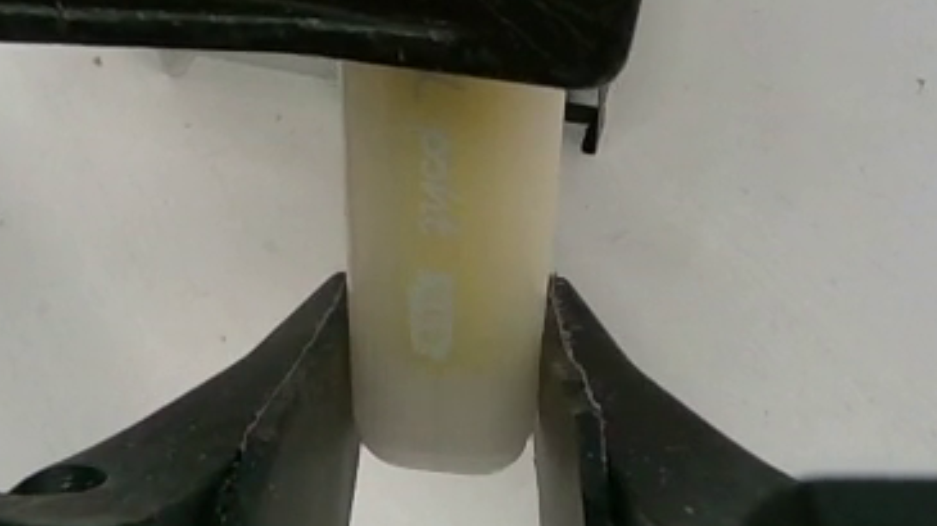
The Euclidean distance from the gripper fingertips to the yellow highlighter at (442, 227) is 40 millimeters.
